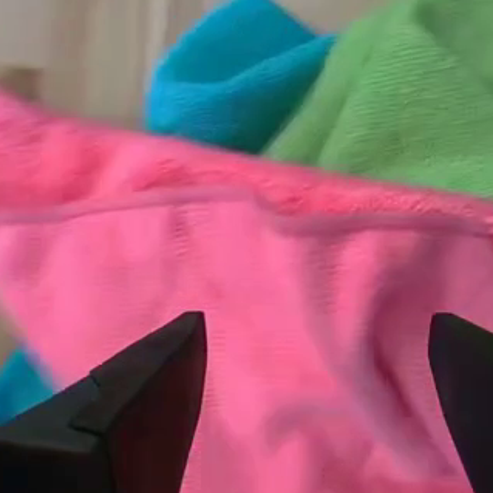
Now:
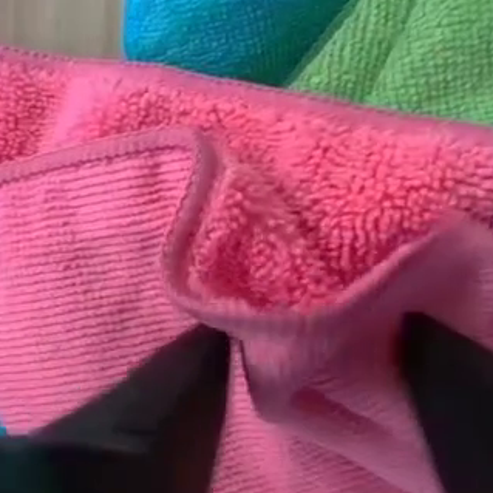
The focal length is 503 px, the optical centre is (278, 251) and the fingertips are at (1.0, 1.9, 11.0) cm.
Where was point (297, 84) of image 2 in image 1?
[268, 154]
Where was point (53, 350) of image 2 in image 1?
[102, 332]
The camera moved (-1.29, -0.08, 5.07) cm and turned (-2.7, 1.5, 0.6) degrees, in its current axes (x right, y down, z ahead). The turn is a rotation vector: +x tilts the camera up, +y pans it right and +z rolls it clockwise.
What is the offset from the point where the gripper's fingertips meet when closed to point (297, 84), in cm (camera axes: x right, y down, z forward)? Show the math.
In image 1: (268, 154)
Lens distortion: small
Corrected for the turn = (268, 154) rotated by (2.7, -1.5, -0.6) degrees = (253, 129)
Shift in y = 129 − 84 = 45 px
Pixels from centre = 129 − 251 = -122 px
Depth = (focal length × move down − pixels from centre × move ahead) / shift = (503 × (-0.08) − (-122) × 5.07) / 45 = (-40.24 − (-618.54)) / 45 = 578.3 / 45 = 12.9 cm
Right of the camera = (x − centre x) × depth / focal length = (297 − 278) × 12.9 / 503 = 0.5 cm
Down from the camera = (y − centre y) × depth / focal length = (84 − 251) × 12.9 / 503 = -4.3 cm
Offset = (right, down, depth) − fingertips = (0.5, -4.3, 12.9) − (1.0, 1.9, 11.0) = (-0.5, -6.2, 1.9) cm
If I closed now, would that point be between the fingertips? no
